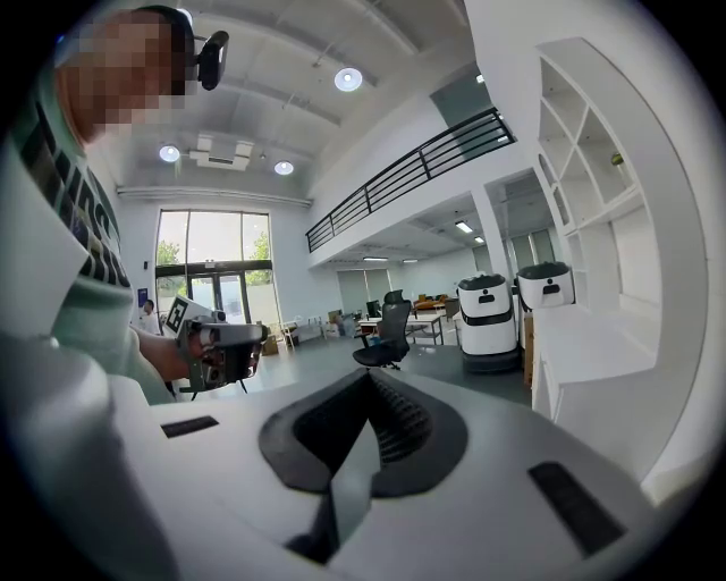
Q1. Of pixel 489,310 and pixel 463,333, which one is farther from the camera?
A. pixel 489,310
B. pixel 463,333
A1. B

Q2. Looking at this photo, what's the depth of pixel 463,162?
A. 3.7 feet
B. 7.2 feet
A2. B

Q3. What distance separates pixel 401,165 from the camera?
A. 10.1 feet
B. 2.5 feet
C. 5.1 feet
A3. A

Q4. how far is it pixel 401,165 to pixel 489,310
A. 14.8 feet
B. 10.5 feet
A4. B

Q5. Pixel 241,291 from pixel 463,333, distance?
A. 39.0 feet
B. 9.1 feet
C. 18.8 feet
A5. C

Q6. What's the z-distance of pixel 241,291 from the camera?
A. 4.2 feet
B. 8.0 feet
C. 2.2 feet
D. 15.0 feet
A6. D

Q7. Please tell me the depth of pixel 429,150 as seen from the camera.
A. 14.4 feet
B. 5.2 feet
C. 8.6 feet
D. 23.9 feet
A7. C

